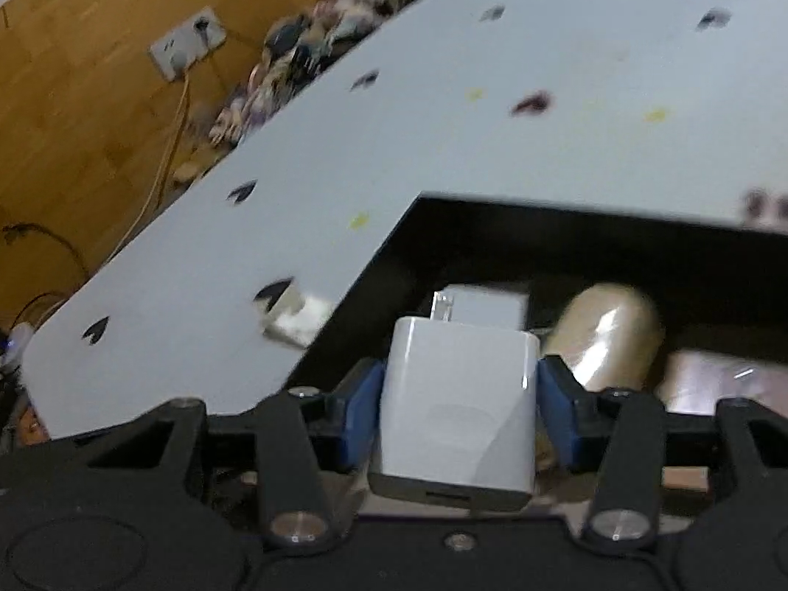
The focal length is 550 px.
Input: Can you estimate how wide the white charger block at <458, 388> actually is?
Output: Around 3.5 cm, I'd say.
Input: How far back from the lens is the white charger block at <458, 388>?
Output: 12.3 cm from the camera.
